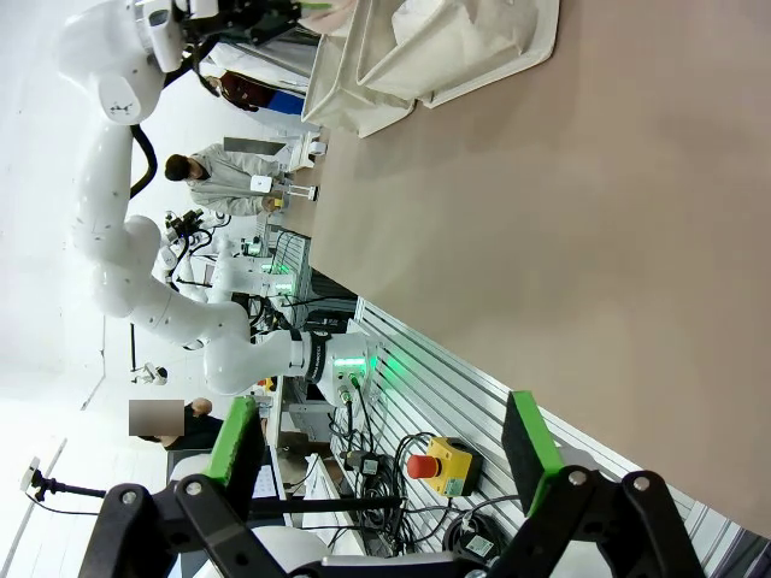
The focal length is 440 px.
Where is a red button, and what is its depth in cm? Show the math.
Pixel: (422, 466)
Opposite edges: (407, 467), (439, 467)
Size in pixels = 439 − 407 = 32 px
True size ≈ 4.7 cm
Depth = focal length × true size ÷ size in pixels = 440 × 4.7 ÷ 32 = 64.6 cm
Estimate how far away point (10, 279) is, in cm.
385.4
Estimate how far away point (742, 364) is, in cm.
19.3
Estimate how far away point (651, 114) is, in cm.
26.5
